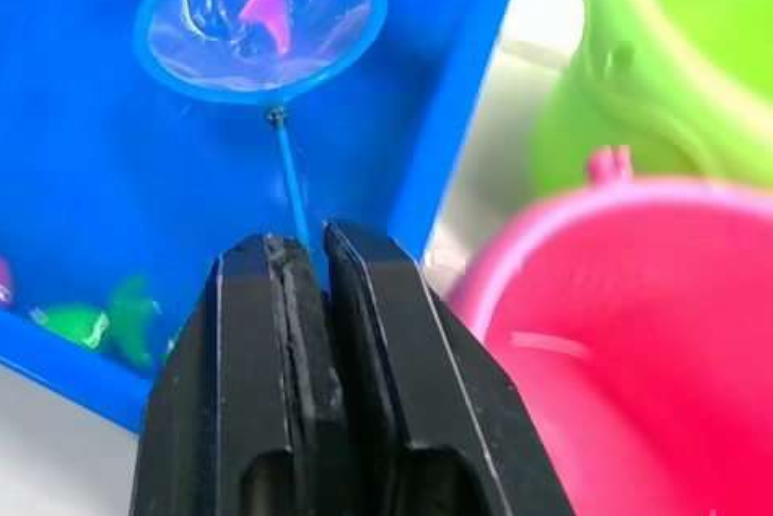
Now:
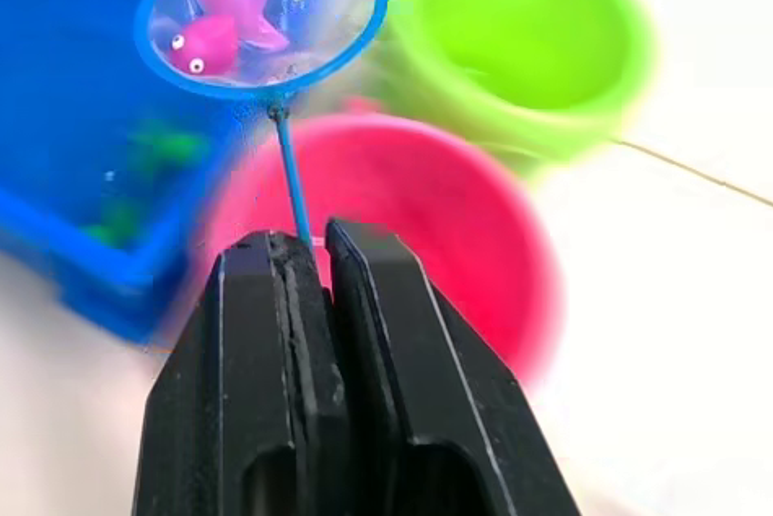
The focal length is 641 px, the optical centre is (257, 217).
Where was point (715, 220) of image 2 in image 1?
out of view
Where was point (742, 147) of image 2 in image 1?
out of view
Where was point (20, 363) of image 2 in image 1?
hidden
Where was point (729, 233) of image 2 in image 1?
out of view
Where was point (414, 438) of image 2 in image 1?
on the gripper
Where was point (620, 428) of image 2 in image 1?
out of view
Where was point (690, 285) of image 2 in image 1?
out of view
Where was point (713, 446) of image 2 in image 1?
out of view
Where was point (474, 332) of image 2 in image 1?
on the gripper
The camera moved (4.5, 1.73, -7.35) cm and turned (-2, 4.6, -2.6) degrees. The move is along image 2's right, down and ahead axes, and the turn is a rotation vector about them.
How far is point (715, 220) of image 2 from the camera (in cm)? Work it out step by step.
In image 1: out of view, so can't triangulate
Estimated depth: about 31.9 cm
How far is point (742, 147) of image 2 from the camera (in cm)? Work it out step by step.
In image 1: out of view, so can't triangulate
Estimated depth: about 34.5 cm
